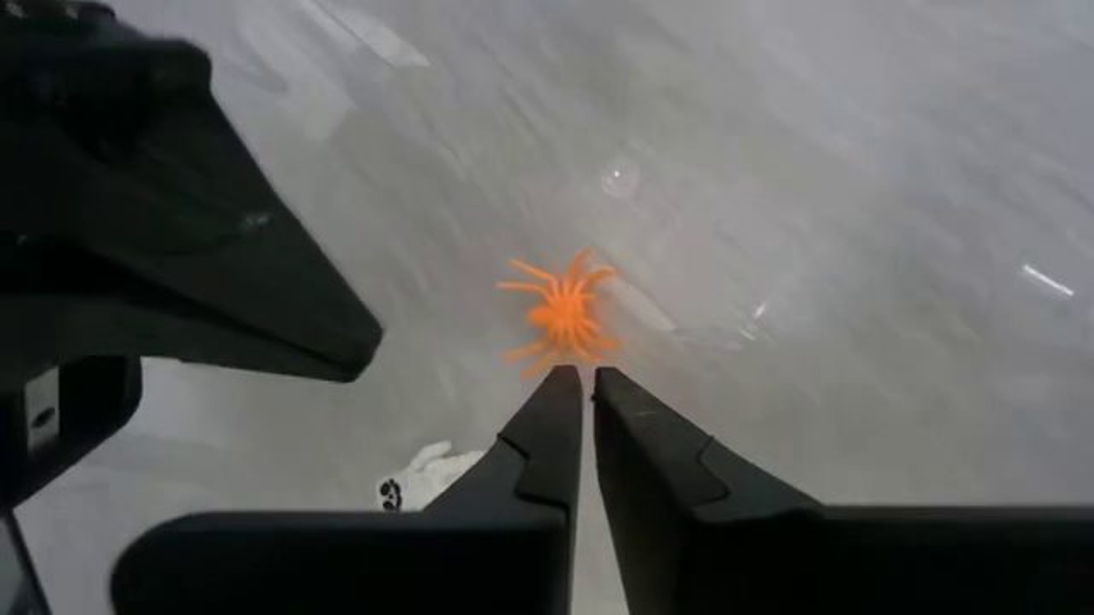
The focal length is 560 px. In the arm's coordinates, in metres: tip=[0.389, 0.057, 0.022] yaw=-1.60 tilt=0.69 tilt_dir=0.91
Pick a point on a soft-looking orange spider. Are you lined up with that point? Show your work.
Soft-looking orange spider: pixel (561, 315)
Where the gripper would land if lowered straight down: (649, 386)
Offset right in the picture ≈ -0.023 m
Offset up in the picture ≈ 0.016 m
Picture right, in the arm's axes = (cos(yaw), sin(yaw)) = (cos(-1.60), sin(-1.60)) = (-0.029, -1.000)
Picture up, in the arm's axes = (-sin(yaw), cos(yaw)) = (1.000, -0.029)
Move = offset right × picture right + offset up × picture up = -0.023 × (-0.029, -1.000) + 0.016 × (1.000, -0.029) = (0.017, 0.023) m
New position = tip + move = (0.389, 0.057) + (0.017, 0.023) = (0.406, 0.080) m
Distance to move = √(0.017² + 0.023²) = 0.029 m
Lined up (within 0.02 m)? 0.029 ≥ 0.02, so no
